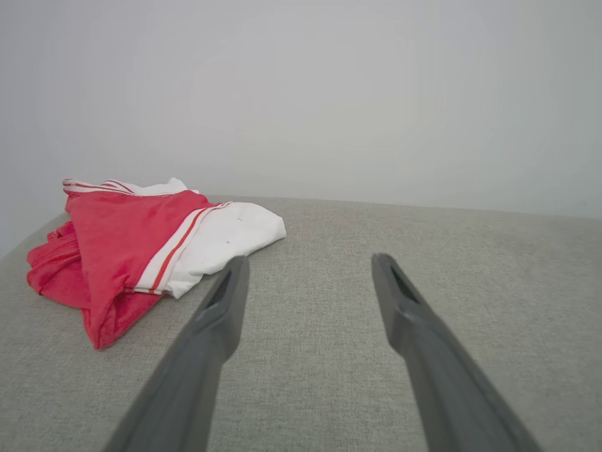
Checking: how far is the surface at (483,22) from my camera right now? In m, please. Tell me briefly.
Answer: The camera is 0.420 m from the surface at (483,22).
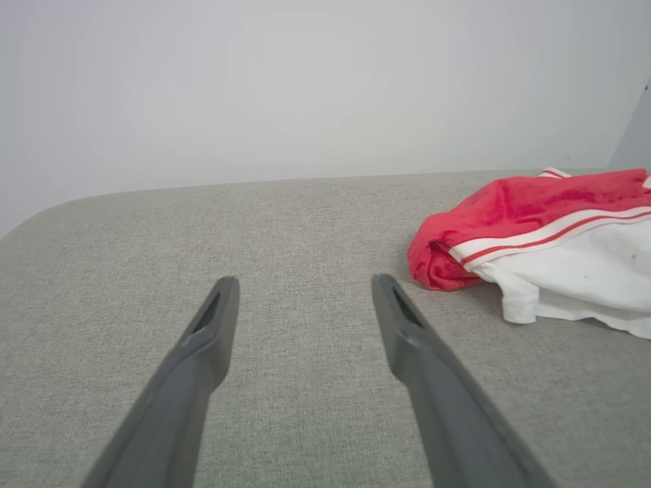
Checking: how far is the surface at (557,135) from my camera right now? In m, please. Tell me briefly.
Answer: The camera is 0.628 m from the surface at (557,135).
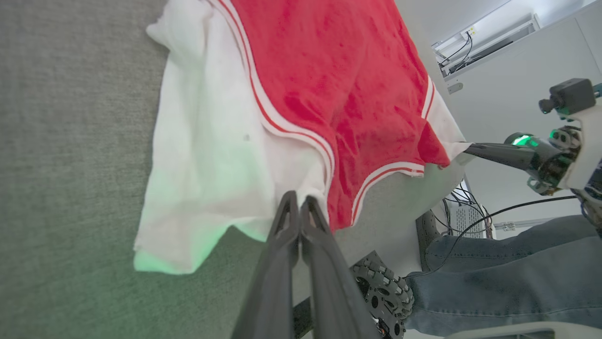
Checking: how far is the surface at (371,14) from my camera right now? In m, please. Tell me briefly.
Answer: The camera is 0.261 m from the surface at (371,14).
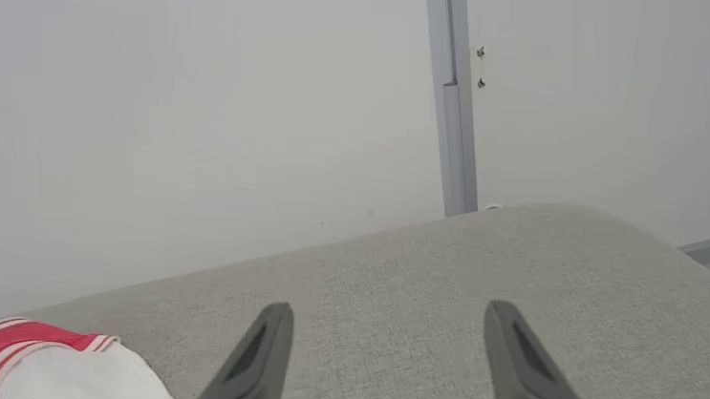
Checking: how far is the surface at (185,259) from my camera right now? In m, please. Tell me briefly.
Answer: The camera is 0.575 m from the surface at (185,259).
